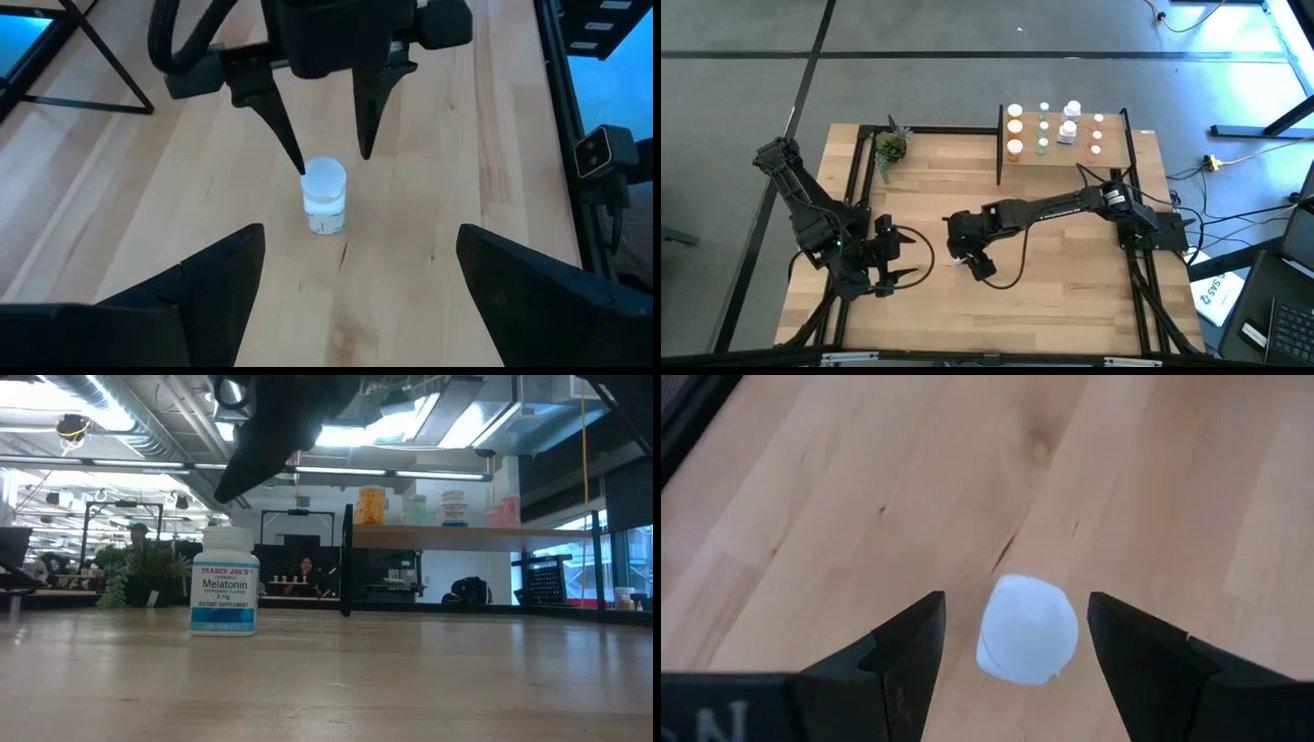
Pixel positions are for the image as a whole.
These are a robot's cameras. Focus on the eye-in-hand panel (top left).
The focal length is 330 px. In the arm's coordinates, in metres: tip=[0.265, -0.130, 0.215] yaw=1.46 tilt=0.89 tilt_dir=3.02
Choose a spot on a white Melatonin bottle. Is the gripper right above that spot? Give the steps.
White Melatonin bottle: pixel (325, 196)
Where the gripper would land: (340, 334)
Error right in the image ~ -0.013 m
Error up in the image ~ 0.096 m
Image right, in the arm's axes = (cos(yaw), sin(yaw)) = (cos(1.46), sin(1.46)) = (0.111, 0.994)
Image up, in the arm's axes = (-sin(yaw), cos(yaw)) = (-0.994, 0.111)
Move = error right * image right + error up * image up = -0.013 * (0.111, 0.994) + 0.096 * (-0.994, 0.111) = (-0.097, -0.002) m
New position = tip + move = (0.265, -0.130) + (-0.097, -0.002) = (0.168, -0.132) m
Length of the move = sqrt((-0.097)**2 + (-0.002)**2) = 0.097 m
Lined up (within 0.02 m)? 0.097 >= 0.02, so no
